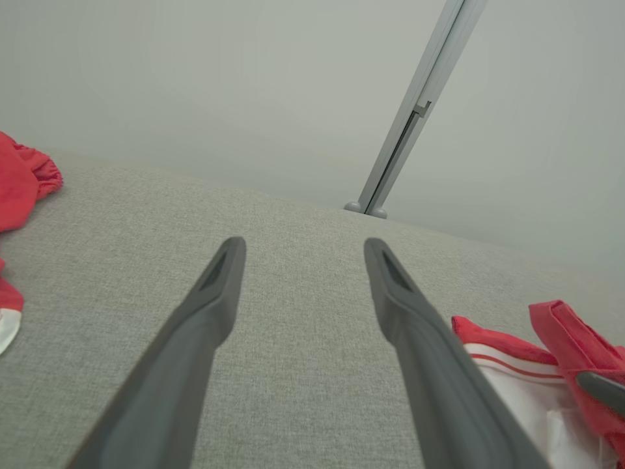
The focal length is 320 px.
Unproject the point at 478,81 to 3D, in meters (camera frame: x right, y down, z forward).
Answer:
(0.334, -0.308, 0.620)

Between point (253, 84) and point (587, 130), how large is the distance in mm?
743

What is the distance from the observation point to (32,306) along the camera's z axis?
19.9cm

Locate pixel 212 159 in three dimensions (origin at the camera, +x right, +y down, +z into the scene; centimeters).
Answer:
(-21.9, -16.3, 69.4)

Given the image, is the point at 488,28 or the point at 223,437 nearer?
the point at 223,437

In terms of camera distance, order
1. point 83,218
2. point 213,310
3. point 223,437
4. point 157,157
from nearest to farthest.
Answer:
point 213,310
point 223,437
point 83,218
point 157,157

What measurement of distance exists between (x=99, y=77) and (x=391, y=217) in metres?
0.694

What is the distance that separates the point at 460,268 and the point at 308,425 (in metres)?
0.285

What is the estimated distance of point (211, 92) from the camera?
24.16 inches

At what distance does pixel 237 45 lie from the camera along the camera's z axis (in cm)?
56.9

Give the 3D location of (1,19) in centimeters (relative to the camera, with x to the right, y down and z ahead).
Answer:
(-55.5, -38.2, 52.3)

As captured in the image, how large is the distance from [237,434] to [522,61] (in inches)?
30.30

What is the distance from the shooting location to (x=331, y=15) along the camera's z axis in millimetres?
548

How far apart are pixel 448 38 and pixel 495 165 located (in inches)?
12.08

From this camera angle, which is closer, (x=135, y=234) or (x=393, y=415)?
(x=393, y=415)

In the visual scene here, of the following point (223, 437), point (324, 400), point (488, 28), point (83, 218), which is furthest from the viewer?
point (488, 28)

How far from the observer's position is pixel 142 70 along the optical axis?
1.918ft

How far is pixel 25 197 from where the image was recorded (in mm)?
258

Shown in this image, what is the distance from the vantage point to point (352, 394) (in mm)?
214

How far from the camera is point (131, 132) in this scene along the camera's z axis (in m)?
0.651

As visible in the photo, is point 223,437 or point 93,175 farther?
point 93,175

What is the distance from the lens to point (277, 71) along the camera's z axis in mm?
597

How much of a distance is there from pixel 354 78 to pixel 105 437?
664 mm
